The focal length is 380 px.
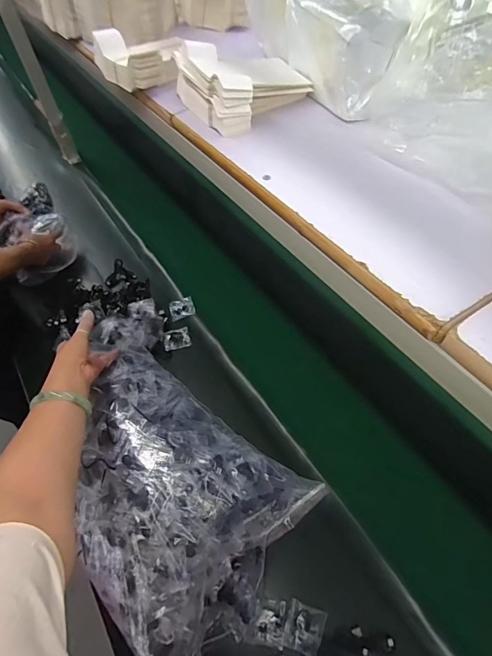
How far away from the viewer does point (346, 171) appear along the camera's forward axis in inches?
14.99

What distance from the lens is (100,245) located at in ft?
3.190

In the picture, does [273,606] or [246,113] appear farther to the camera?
[273,606]

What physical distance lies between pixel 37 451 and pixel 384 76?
514 mm

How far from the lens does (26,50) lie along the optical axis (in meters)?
1.039

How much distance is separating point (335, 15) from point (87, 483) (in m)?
0.617

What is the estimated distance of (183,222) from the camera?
1.046 meters

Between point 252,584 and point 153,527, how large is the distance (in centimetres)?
17.5

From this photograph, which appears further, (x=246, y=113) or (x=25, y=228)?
(x=25, y=228)

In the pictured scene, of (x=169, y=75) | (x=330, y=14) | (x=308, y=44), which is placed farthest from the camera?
(x=169, y=75)

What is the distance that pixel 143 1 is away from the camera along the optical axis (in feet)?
1.859

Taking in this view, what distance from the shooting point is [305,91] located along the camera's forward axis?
1.498 ft

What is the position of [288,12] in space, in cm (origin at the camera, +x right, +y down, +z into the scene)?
(5.0, -37.3, 45.5)

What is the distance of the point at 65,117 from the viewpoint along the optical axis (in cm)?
117.4

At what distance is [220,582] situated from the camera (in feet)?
1.749

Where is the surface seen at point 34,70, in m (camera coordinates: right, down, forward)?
(-0.607, -0.736, 1.079)

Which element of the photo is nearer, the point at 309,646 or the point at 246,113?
the point at 246,113

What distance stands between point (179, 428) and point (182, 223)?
0.664 m

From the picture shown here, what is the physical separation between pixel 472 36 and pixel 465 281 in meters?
0.257

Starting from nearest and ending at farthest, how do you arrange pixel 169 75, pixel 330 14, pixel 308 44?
pixel 330 14 < pixel 308 44 < pixel 169 75

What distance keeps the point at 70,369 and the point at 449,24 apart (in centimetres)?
58.0

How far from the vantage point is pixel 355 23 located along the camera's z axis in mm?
364

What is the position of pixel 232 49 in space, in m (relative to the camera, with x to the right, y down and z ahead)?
(-0.022, -0.447, 0.616)
